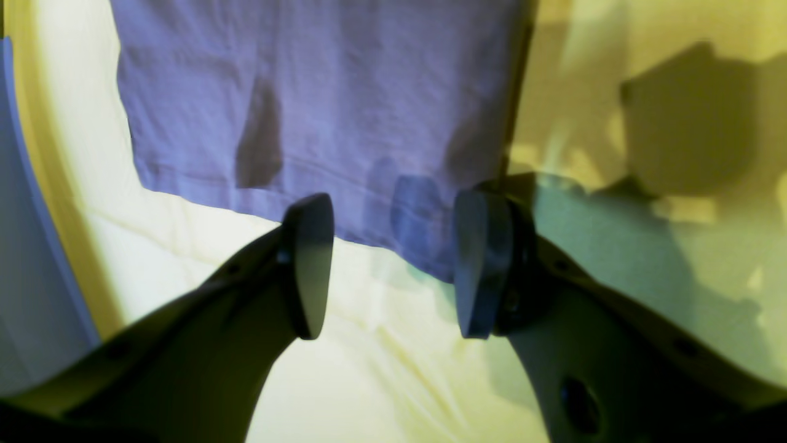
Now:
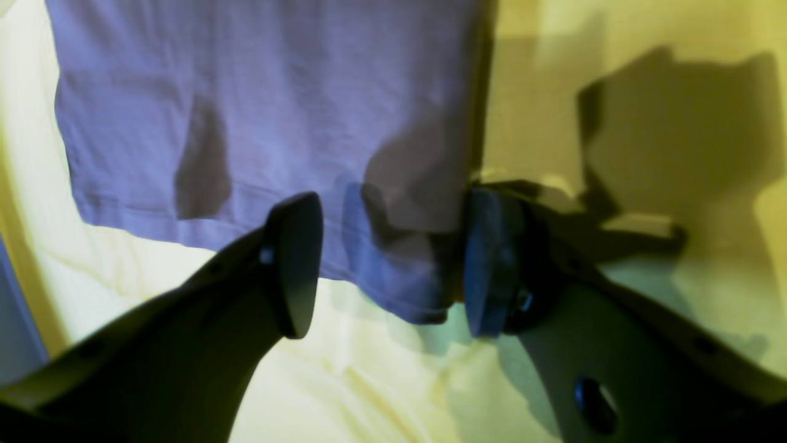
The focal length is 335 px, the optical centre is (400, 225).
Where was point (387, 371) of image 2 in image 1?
[414, 328]
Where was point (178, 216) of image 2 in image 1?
[236, 185]
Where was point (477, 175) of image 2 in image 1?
[507, 150]
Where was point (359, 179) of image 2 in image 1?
[403, 157]
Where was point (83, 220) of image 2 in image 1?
[143, 186]
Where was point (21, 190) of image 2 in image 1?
[84, 158]
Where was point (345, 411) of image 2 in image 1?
[374, 364]
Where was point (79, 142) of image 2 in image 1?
[142, 115]
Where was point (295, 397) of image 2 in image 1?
[329, 350]
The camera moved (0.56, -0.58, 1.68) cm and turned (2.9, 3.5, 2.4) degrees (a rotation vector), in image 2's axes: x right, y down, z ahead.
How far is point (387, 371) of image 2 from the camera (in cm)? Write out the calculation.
In image 1: (414, 328)
Lens distortion: small
Without the rotation = (414, 328) rotated by (-2.9, -3.5, -2.4) degrees = (398, 346)
Shift in y = 346 − 371 = -25 px
Pixels from centre = 346 − 225 = 121 px
Depth = (focal length × move down − pixels from centre × move ahead) ÷ shift = (335 × (-0.58) − 121 × 1.68) ÷ (-25) = (-194.3 − 203.28) ÷ (-25) = -397.58 ÷ (-25) = 15.9 cm
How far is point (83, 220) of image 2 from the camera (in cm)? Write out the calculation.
In image 1: (143, 186)
Lens distortion: small
Without the rotation = (143, 186) rotated by (-2.9, -3.5, -2.4) degrees = (109, 213)
Shift in x = 109 − 83 = 26 px
Pixels from centre = 109 − 400 = -291 px
Depth = (focal length × move right − pixels from centre × move ahead) ÷ shift = (335 × 0.56 − (-291) × 1.68) ÷ 26 = (187.6 − (-488.88)) ÷ 26 = 676.48 ÷ 26 = 26.0 cm
